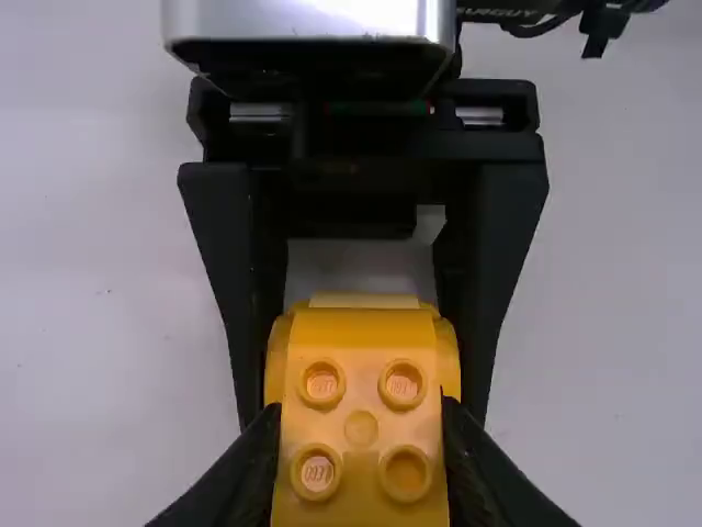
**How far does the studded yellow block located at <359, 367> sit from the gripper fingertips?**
0.015 meters

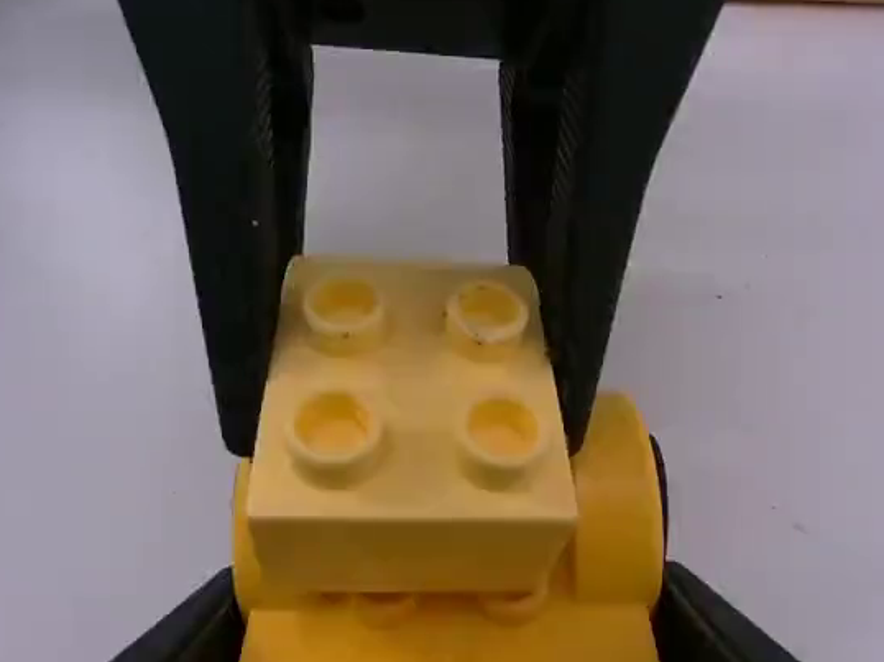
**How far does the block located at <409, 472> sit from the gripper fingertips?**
0.035 meters

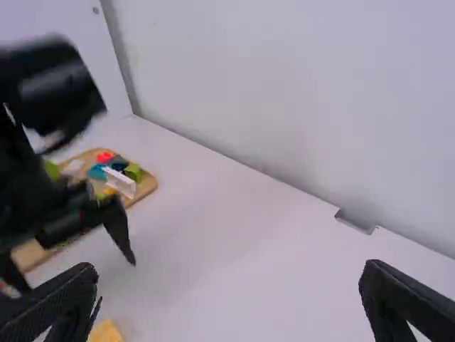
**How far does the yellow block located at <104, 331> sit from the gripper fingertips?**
0.334 meters

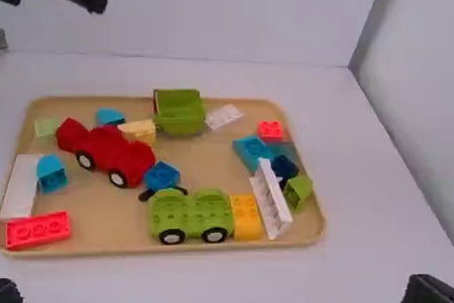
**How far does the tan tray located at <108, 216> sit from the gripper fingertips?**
0.395 meters

